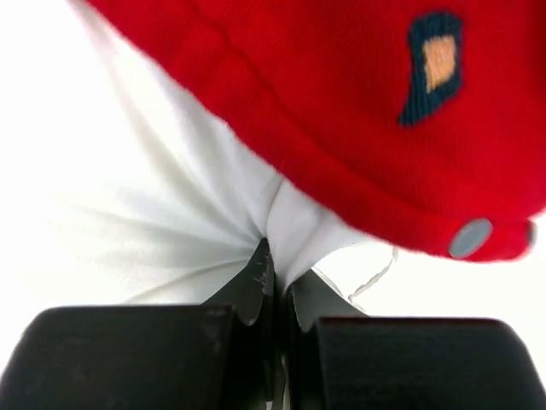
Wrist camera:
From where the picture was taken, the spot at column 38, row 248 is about seventeen centimetres away.
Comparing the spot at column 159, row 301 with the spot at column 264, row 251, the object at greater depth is the spot at column 159, row 301.
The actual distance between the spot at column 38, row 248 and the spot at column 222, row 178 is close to eleven centimetres.
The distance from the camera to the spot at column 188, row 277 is seventeen centimetres.
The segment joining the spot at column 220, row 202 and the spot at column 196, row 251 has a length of three centimetres.
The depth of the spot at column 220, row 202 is sixteen centimetres.
